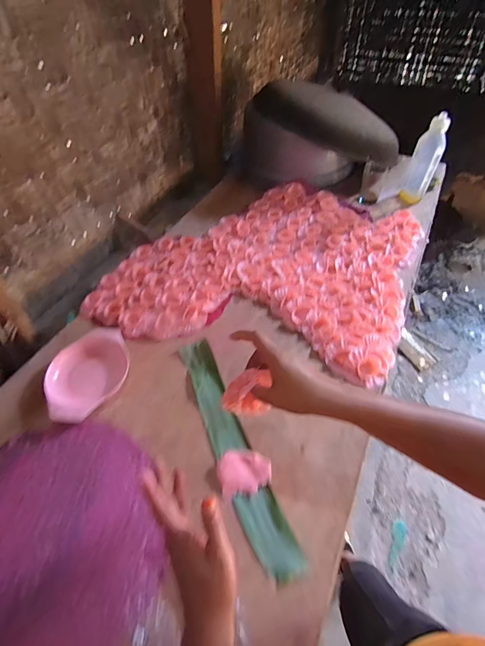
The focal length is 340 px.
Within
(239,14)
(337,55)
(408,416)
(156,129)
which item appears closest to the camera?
(408,416)

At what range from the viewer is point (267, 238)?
2.969 feet

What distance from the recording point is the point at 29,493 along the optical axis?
20.15 inches

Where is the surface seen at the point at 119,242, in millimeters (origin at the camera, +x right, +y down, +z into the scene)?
(-377, -247, 1030)

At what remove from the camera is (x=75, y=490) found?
51.4cm

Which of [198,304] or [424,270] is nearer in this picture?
[198,304]

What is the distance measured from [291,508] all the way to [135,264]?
25.24 inches

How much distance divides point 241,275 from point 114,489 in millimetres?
500

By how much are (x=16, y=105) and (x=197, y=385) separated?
651mm

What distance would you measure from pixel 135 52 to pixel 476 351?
198.9 centimetres

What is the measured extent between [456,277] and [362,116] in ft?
4.846

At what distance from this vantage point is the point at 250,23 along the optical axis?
3.949ft

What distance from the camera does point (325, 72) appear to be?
6.853 ft

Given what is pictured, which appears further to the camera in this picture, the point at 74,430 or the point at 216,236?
the point at 216,236

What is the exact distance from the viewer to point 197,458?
54.8 cm

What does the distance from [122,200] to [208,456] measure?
0.803 metres

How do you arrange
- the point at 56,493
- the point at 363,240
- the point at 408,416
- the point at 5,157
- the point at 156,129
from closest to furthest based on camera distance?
the point at 408,416 < the point at 56,493 < the point at 5,157 < the point at 363,240 < the point at 156,129

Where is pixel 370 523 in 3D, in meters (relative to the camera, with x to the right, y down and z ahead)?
(0.494, 0.775, 1.295)

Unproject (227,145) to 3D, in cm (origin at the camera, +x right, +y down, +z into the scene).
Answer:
(-6.5, -74.4, 140.6)

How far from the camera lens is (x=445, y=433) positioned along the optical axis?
1.176 ft

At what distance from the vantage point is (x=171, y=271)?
32.39 inches

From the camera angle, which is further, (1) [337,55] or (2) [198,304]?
(1) [337,55]

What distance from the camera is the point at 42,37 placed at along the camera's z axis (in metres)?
0.650
